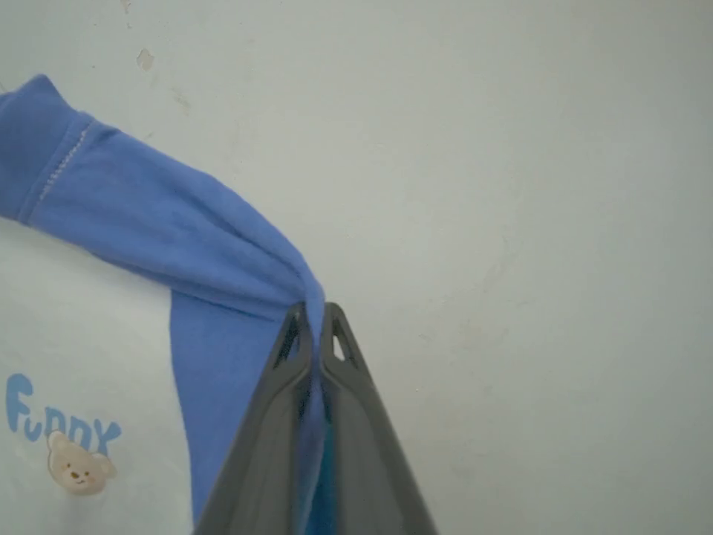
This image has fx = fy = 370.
Of the surface at (566, 70) and the surface at (613, 472), the camera is farther from the surface at (613, 472).
Between the surface at (555, 442) and the surface at (524, 47), the one that lies farther from the camera is the surface at (555, 442).
From the look of it, the surface at (625, 33) is 20.8 centimeters from the camera.
The surface at (504, 37) has a depth from the camera of 20.2 centimeters.
Seen from the camera, the surface at (388, 75) lies at a depth of 20.7 centimeters.
